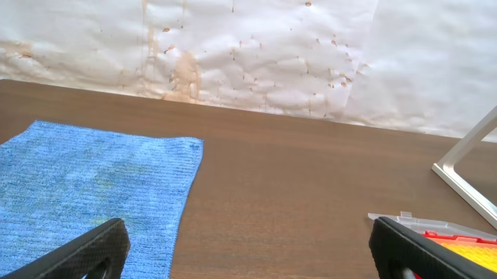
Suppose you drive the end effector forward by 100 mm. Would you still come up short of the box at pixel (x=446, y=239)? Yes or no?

yes

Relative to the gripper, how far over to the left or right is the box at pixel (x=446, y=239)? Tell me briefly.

About 205 mm to the right, I think.

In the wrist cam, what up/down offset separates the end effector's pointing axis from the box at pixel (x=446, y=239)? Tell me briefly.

135 mm down relative to the gripper axis.

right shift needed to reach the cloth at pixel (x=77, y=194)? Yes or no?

no

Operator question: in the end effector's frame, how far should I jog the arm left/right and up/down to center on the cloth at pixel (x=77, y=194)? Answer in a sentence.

Move 221 mm to the left and 127 mm down.

